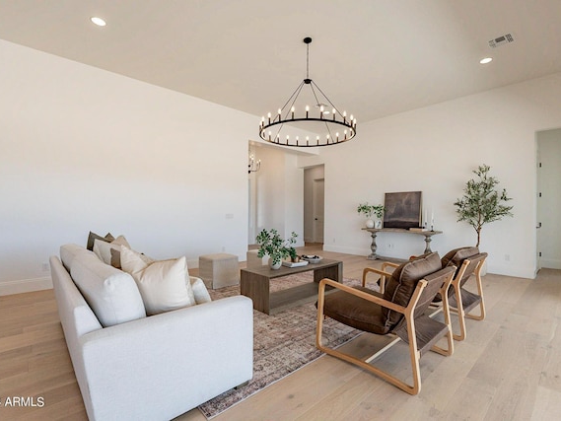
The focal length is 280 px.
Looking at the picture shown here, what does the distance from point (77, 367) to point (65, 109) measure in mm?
4122

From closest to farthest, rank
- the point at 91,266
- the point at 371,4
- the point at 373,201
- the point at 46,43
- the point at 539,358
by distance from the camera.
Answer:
the point at 91,266 → the point at 539,358 → the point at 371,4 → the point at 46,43 → the point at 373,201

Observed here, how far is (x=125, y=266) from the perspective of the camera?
1.86m

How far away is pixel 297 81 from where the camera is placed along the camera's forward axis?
4767 millimetres

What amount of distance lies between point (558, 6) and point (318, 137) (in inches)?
221

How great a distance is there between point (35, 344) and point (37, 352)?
194 millimetres

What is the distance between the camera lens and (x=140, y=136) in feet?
16.3

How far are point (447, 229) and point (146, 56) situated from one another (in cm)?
624

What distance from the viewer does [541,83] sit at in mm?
4577

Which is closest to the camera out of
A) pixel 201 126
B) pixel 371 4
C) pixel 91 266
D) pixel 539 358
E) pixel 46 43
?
pixel 91 266

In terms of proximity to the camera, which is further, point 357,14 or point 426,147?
point 426,147

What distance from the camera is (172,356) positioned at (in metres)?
1.51

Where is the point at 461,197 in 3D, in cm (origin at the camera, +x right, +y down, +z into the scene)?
(364, -26, 548)

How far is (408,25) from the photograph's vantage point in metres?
3.24

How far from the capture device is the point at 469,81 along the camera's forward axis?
186 inches

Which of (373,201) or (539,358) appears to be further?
(373,201)

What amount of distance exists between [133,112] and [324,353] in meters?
4.81

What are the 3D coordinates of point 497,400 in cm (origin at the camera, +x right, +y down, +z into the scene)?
(139, 121, 174)

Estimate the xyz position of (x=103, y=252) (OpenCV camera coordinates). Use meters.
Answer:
(-1.59, 0.38, 2.56)

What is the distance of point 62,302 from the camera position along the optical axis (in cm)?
206

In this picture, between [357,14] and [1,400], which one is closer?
[1,400]

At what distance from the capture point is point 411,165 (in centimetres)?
624

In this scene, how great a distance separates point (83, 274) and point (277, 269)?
199cm
